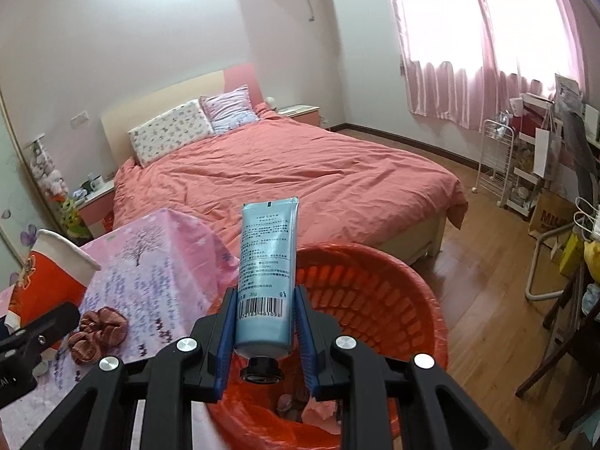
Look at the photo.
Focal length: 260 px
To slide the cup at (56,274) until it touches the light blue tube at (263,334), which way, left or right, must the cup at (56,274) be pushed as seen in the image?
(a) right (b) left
a

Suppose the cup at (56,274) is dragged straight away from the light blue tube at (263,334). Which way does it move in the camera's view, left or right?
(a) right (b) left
b

